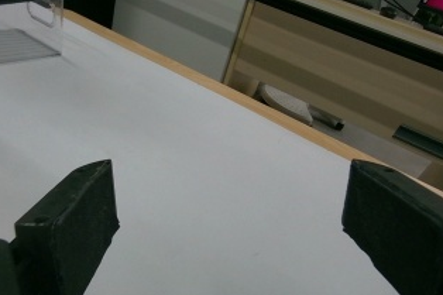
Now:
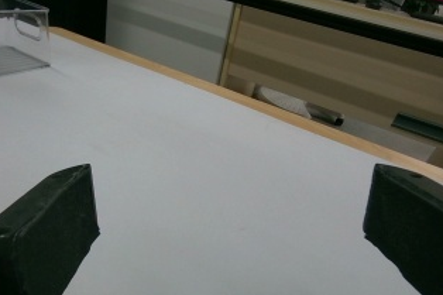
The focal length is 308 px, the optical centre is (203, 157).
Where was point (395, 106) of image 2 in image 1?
[398, 118]
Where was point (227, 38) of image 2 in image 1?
[237, 33]
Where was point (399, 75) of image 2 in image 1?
[406, 87]
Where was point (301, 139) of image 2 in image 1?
[312, 153]
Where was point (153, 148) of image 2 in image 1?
[164, 154]
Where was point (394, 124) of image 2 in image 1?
[395, 136]
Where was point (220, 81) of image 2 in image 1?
[225, 76]
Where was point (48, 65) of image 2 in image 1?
[59, 54]
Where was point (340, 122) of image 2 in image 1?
[340, 126]
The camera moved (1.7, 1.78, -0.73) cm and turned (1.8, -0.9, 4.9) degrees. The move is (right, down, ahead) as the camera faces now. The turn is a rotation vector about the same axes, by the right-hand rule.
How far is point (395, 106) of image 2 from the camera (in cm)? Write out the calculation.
In image 1: (398, 118)
Lens distortion: small
Without the rotation = (398, 118) rotated by (-1.8, 0.9, -4.9) degrees = (400, 111)
Parallax in x = 400 - 395 = 5 px, too small to triangulate
Estimated depth ≈ 124.2 cm
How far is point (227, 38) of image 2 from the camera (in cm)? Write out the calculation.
In image 1: (237, 33)
Lens distortion: small
Without the rotation = (237, 33) rotated by (-1.8, 0.9, -4.9) degrees = (231, 41)
Parallax in x = 231 - 227 = 4 px, too small to triangulate
Estimated depth ≈ 145.3 cm
